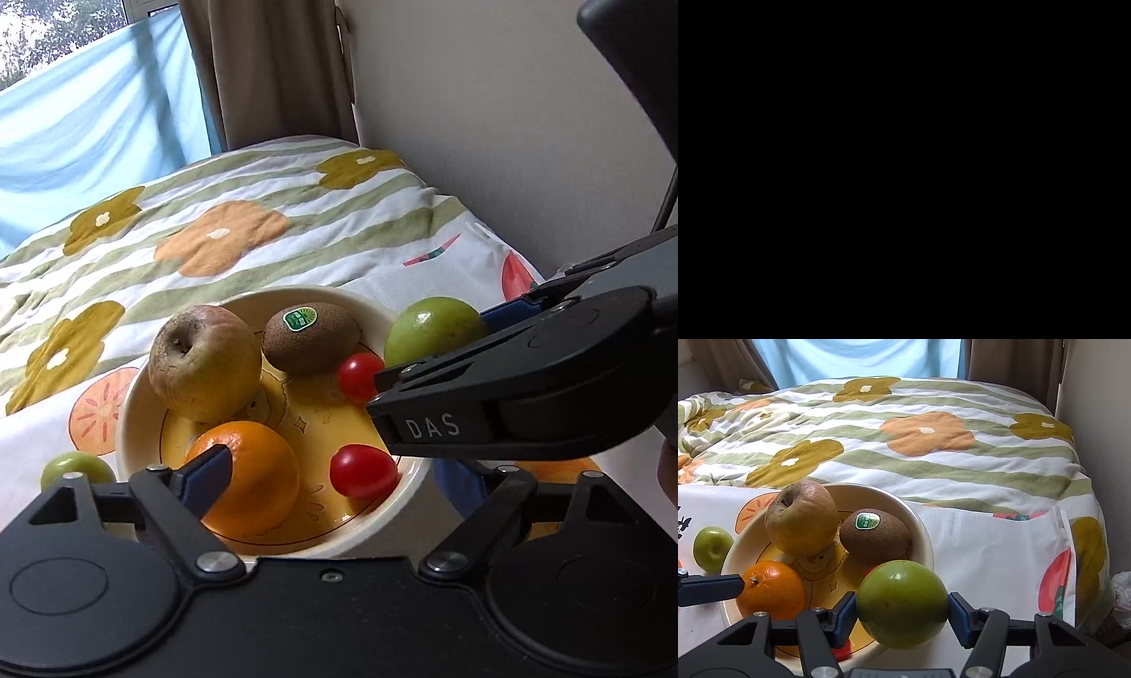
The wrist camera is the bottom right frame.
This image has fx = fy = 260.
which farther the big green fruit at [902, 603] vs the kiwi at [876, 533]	kiwi
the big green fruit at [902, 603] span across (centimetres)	4.5
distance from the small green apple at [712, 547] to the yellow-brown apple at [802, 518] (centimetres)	12.3
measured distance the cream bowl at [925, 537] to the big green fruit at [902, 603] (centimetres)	11.2
